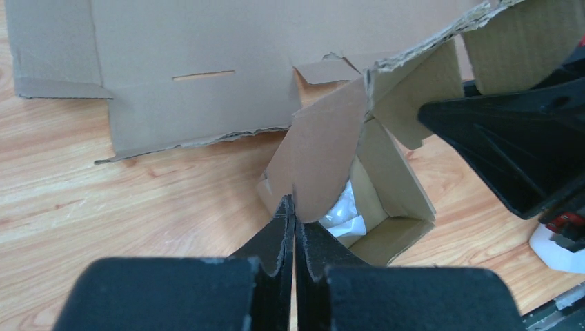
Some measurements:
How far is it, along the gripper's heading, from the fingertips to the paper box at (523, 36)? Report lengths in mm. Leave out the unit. 46
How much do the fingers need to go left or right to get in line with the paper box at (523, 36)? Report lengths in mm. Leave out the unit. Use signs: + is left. -100
